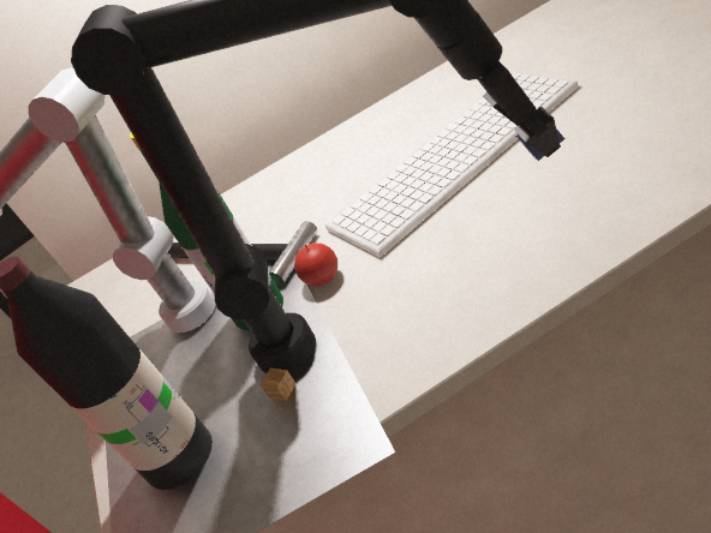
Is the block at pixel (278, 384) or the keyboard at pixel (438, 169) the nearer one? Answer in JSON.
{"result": "block"}

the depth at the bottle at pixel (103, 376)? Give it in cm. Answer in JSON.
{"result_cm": 68.5}

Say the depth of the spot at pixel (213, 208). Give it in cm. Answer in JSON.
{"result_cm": 72.8}

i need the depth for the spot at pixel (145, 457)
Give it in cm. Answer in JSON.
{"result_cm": 75.4}

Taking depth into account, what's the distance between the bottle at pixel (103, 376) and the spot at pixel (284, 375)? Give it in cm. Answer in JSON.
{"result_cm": 21.3}

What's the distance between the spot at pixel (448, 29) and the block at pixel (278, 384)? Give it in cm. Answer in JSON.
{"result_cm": 43.4}

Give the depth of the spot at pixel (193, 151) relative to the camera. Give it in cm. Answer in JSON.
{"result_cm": 70.1}

